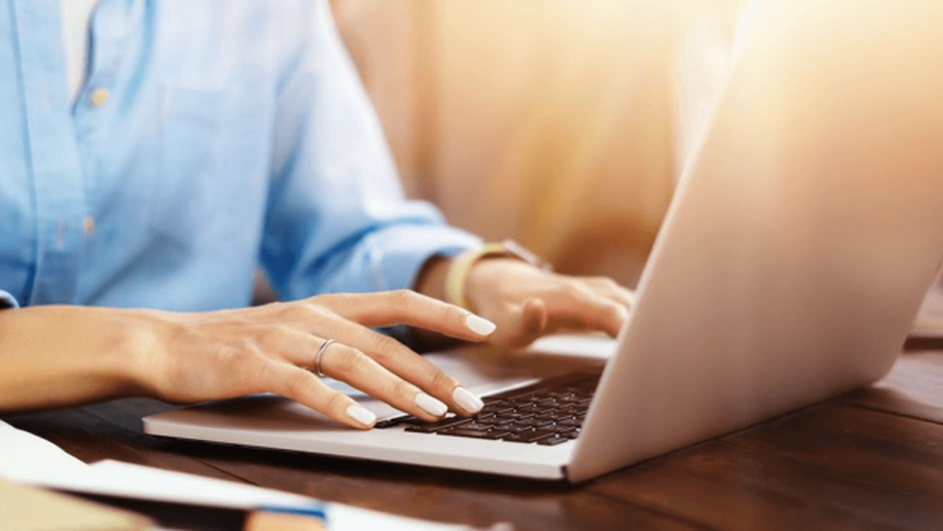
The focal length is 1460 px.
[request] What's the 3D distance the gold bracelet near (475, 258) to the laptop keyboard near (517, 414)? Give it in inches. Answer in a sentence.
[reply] I get 12.7in.
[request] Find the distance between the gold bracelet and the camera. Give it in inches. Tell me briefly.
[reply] Depth: 39.9in.
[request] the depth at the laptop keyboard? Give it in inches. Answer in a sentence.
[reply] It's about 27.5in away.
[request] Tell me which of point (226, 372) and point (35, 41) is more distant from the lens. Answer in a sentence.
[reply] Point (35, 41) is deeper.
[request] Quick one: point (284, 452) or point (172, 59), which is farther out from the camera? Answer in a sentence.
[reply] Point (172, 59), it's more distant.
